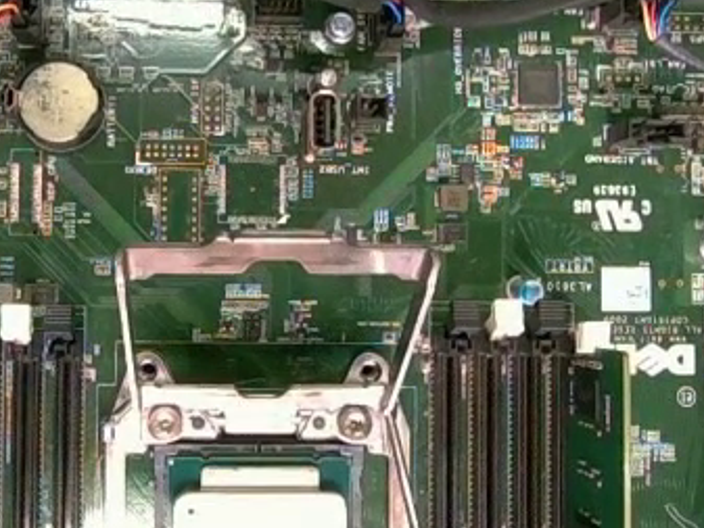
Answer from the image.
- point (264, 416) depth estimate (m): 0.20
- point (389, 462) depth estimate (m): 0.21
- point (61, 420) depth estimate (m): 0.20
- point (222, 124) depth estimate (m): 0.21
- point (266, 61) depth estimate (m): 0.21
